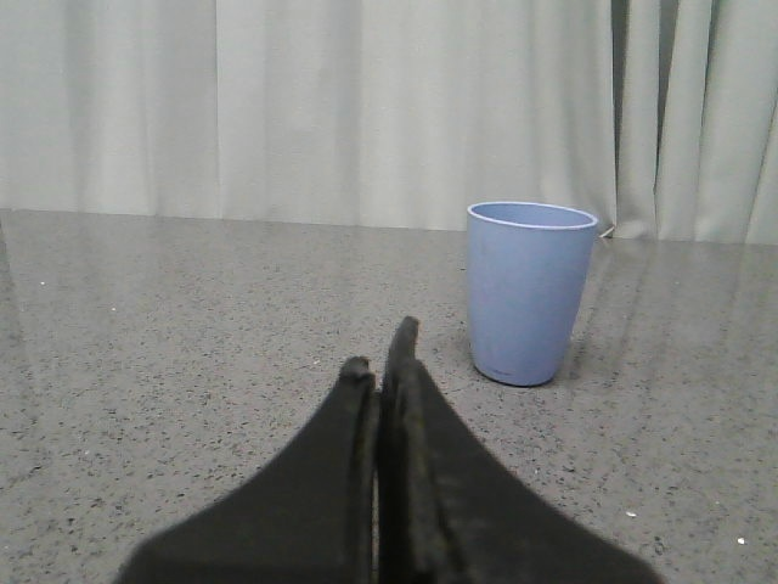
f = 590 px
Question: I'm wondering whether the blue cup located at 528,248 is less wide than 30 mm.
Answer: No.

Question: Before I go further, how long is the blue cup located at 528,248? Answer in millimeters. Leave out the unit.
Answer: 121

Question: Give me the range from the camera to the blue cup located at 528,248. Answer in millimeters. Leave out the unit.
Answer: 338

